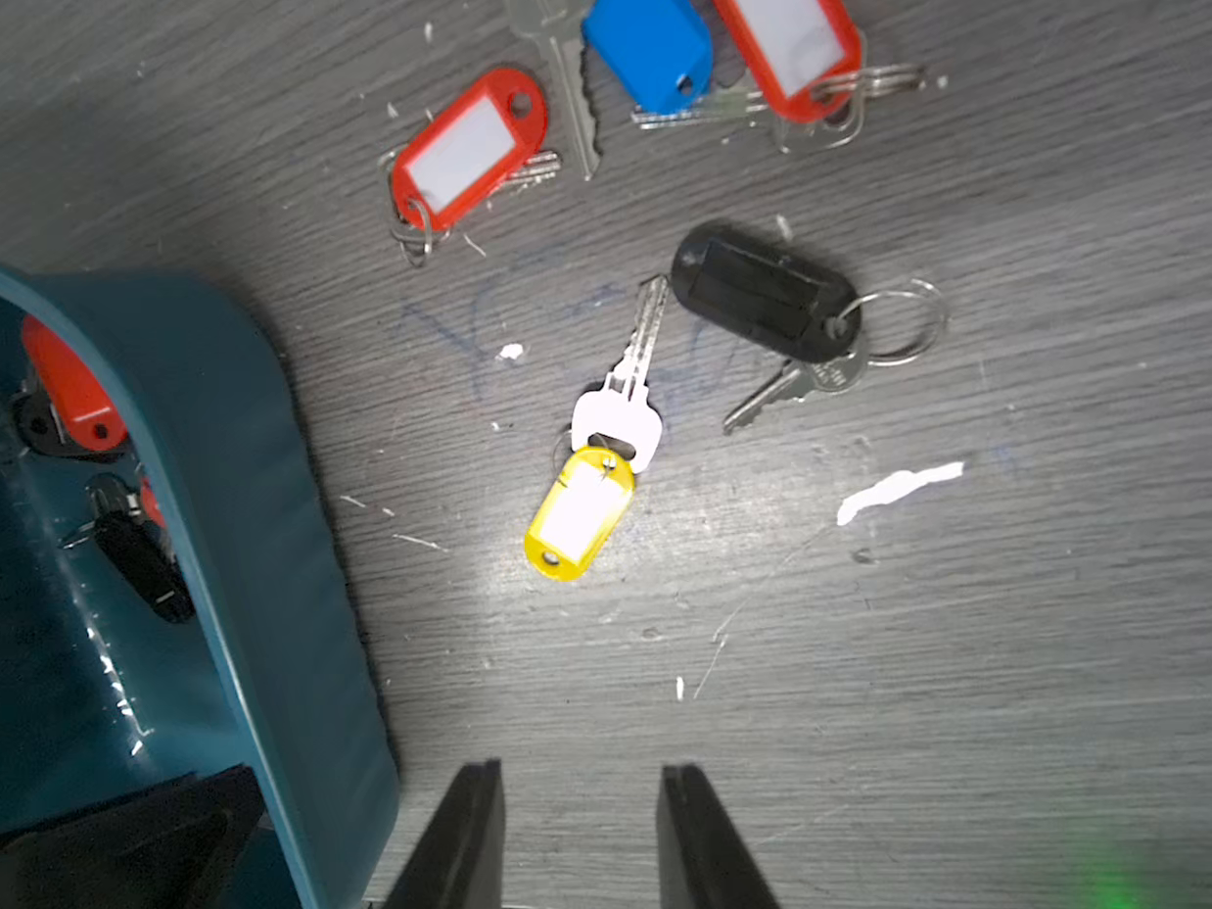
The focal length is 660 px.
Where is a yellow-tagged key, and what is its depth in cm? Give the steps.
Location: (590, 495)
Edge pixels: (548, 495), (611, 532)
Size in the image = √((611 − 548)² + (532 − 495)²) = 73 px
Real size ≈ 2.2 cm
Distance = focal length × real size ÷ size in the image = 660 × 2.2 ÷ 73 = 19.9 cm
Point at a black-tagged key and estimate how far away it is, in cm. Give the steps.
Location: (747, 286)
Edge pixels: (675, 255), (857, 334)
Size in the image = √((857 − 675)² + (334 − 255)²) = 198 px
Real size ≈ 4.9 cm
Distance = focal length × real size ÷ size in the image = 660 × 4.9 ÷ 198 = 16.3 cm
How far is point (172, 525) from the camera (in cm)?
15.7
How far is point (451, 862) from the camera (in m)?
0.07
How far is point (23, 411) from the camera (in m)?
0.24
